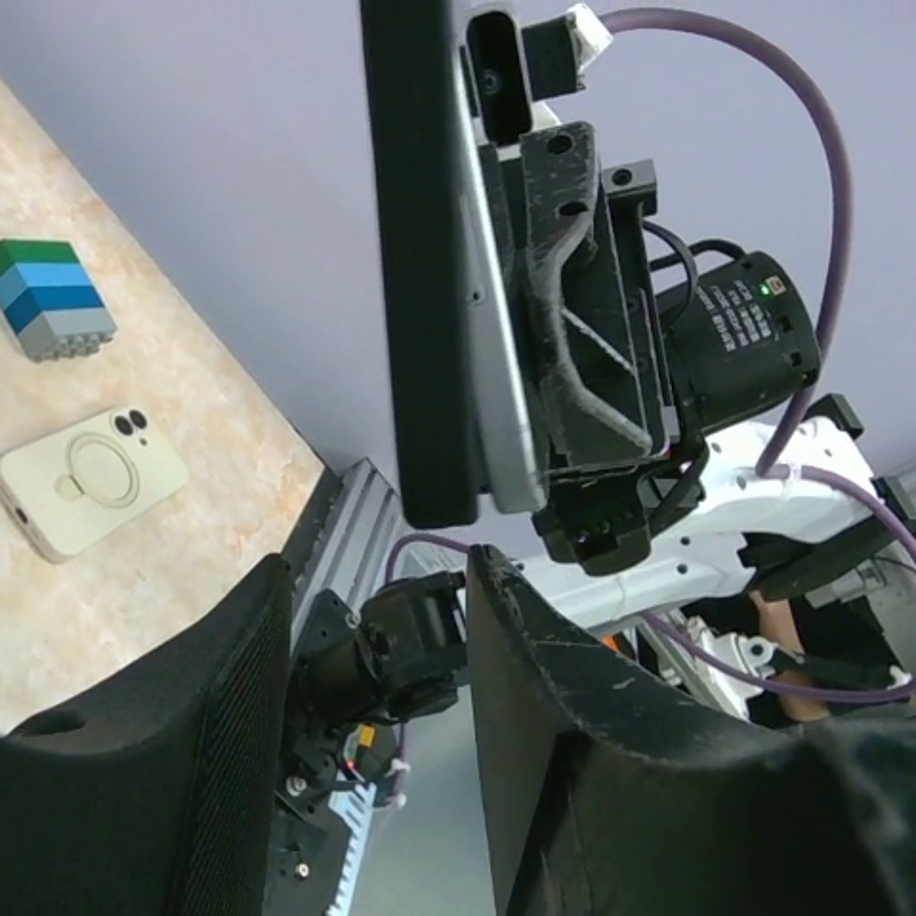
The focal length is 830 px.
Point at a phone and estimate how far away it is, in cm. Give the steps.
Position in the image: (79, 481)
Endpoints: (60, 432), (120, 525)
Apparent span = sqrt((120 - 60)**2 + (525 - 432)**2) = 111 px
Actual span ~ 7.3 cm
Distance = focal length * actual span / apparent span = 830 * 7.3 / 111 = 54.6 cm
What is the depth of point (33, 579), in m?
0.487
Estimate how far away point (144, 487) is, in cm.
58.3
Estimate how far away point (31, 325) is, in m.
0.563
